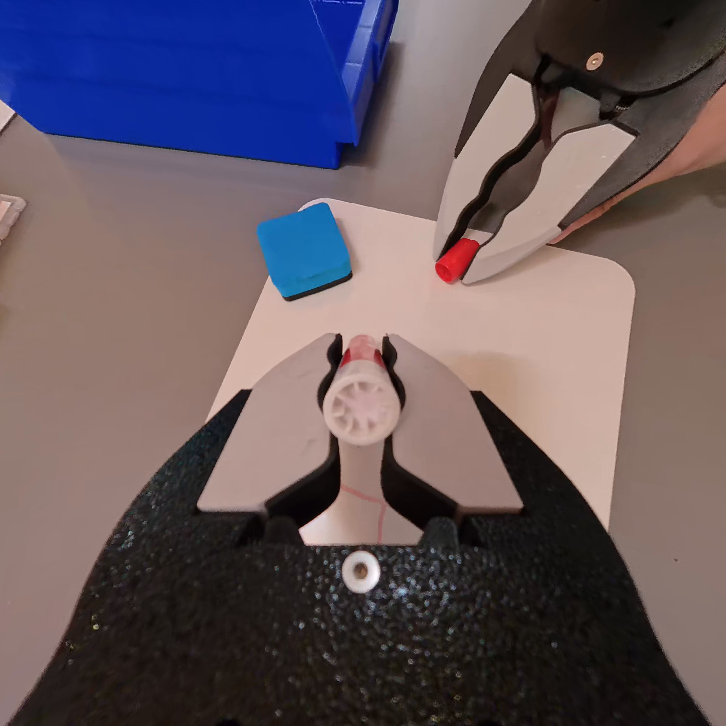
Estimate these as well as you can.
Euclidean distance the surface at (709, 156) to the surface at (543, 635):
0.224 metres
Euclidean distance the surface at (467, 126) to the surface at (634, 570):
0.247 metres
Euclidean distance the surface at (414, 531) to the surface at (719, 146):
0.240 metres
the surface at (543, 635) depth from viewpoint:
0.043 metres
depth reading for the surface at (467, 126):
0.165 metres
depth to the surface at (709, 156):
0.147 metres
